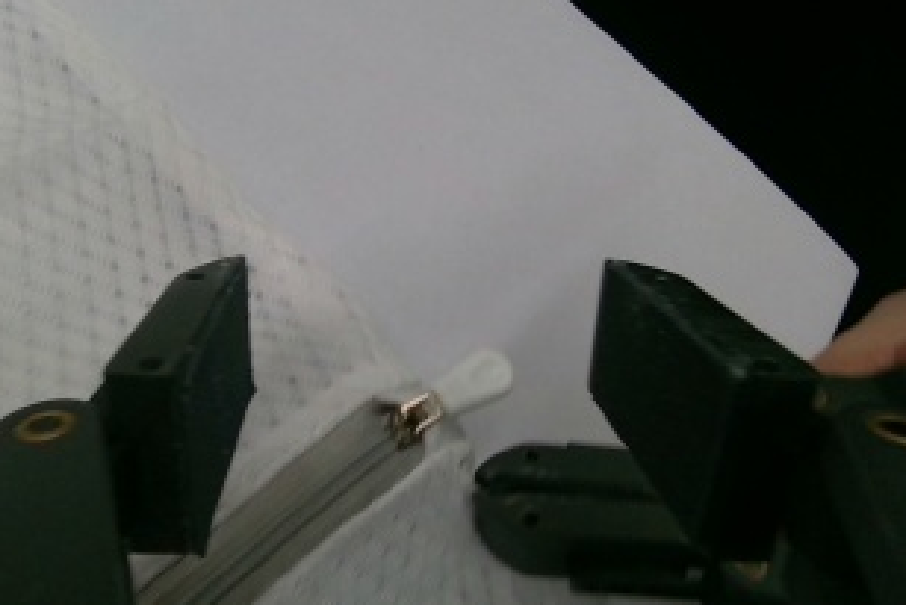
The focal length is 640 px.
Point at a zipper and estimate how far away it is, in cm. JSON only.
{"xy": [370, 450], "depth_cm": 14.0}
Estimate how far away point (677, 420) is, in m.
0.08
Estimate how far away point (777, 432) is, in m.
0.07
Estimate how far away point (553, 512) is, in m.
0.13
